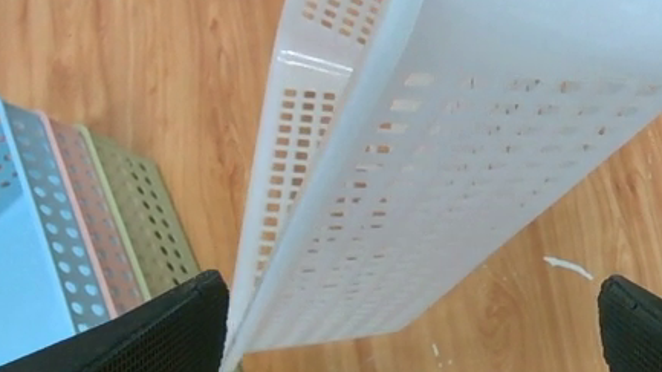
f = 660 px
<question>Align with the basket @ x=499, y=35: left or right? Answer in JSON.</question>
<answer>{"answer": "right"}</answer>
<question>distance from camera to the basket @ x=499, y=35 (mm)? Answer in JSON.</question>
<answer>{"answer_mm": 144}</answer>
